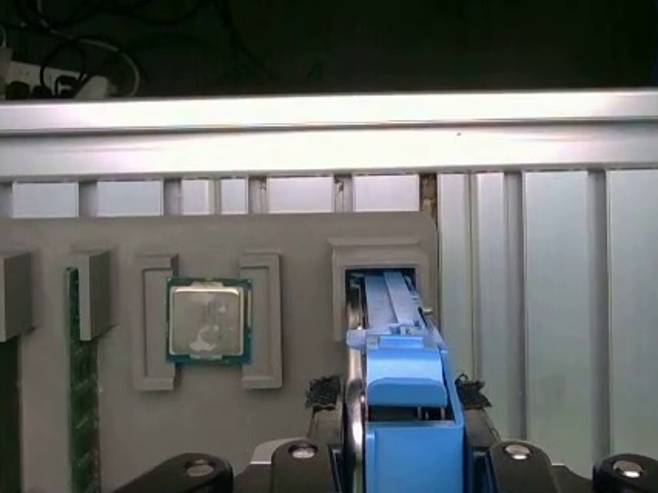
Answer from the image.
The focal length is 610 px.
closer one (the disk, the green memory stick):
The disk.
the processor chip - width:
36 mm.
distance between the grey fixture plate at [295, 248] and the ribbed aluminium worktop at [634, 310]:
161 mm.
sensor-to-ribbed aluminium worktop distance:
284 mm.
